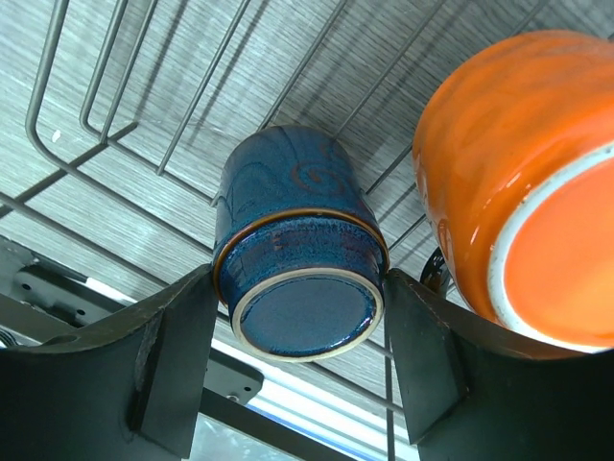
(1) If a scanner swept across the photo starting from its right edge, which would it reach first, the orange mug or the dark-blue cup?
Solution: the orange mug
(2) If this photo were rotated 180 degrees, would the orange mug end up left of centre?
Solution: yes
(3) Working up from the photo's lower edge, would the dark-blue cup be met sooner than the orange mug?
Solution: yes
